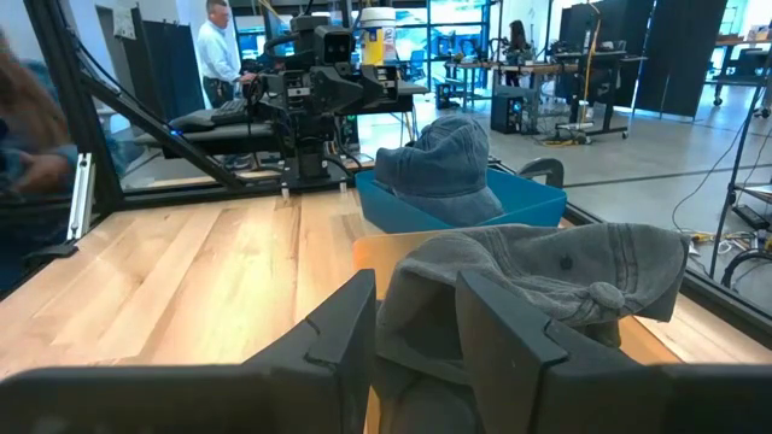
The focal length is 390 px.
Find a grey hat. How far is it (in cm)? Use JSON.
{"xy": [432, 170], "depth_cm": 47.2}
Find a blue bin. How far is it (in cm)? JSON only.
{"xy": [543, 205], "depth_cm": 45.9}
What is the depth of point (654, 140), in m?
4.197
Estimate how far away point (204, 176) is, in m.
0.815
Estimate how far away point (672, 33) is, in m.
4.259
